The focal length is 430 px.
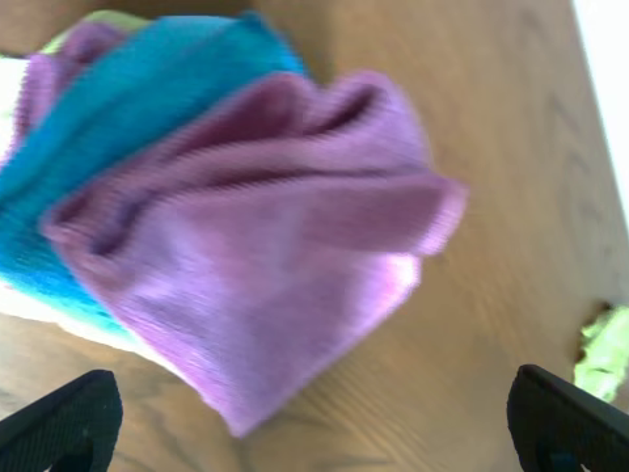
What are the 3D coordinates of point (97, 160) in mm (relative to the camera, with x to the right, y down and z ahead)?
(-72, -25, 138)

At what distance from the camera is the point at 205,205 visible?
0.135 metres

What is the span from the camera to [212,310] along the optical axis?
15.9 cm

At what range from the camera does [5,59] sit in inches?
7.31

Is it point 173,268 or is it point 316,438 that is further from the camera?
point 316,438

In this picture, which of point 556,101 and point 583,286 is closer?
point 556,101

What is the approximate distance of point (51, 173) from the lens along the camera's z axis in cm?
13.3

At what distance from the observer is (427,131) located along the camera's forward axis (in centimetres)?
37.4

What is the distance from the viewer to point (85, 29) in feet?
0.549

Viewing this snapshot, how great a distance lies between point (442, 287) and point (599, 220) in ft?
1.275

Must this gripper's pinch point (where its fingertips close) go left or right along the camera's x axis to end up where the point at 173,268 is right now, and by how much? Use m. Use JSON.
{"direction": "left", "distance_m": 0.044}

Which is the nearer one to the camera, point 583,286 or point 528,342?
point 528,342

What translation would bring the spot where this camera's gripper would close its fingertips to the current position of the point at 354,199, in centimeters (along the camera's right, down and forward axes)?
(1.7, -4.6, 5.3)

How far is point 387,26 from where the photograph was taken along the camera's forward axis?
0.323 meters

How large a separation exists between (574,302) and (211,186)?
685 mm

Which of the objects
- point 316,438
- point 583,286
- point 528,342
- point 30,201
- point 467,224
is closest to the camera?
point 30,201

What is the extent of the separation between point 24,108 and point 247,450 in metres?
0.270

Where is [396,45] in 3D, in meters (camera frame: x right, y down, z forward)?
(0.064, -0.148, 0.332)

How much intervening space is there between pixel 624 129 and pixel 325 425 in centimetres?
58.1

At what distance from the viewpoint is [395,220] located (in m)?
0.152

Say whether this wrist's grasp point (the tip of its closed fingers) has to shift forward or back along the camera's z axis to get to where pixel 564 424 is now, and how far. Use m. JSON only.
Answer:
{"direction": "back", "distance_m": 0.019}

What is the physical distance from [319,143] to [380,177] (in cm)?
2.4

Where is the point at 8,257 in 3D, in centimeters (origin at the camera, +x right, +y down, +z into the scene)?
(-9.3, 0.7, 12.7)

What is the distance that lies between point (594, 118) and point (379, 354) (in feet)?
1.494

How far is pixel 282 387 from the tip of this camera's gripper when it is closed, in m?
0.120

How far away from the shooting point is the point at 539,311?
1.918ft

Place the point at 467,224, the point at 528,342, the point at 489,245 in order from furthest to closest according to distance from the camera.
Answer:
the point at 528,342
the point at 489,245
the point at 467,224
